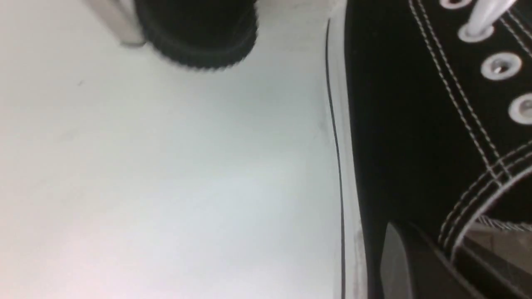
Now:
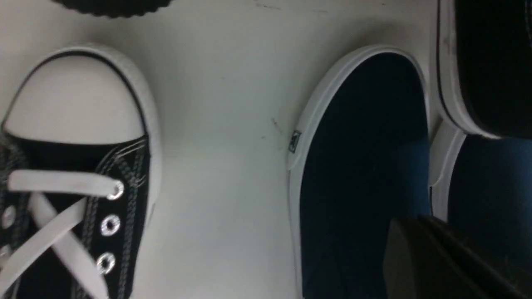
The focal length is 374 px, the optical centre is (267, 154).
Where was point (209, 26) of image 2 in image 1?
[257, 70]
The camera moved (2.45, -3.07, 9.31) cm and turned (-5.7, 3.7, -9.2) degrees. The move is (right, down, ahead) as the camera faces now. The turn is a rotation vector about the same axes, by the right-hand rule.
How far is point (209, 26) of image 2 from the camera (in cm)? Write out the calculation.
In image 1: (257, 70)
Lens distortion: small
With the camera's turn undone = (257, 70) rotated by (5.7, -3.7, 9.2) degrees = (249, 27)
Shift in x = 249 - 209 = 40 px
Pixels from centre = 249 - 267 = -18 px
Depth = (focal length · move right - pixels from centre · move ahead) / shift = (374 · 2.45 - (-18) · 9.31) / 40 = (916.3 - (-167.58)) / 40 = 1083.88 / 40 = 27.1 cm
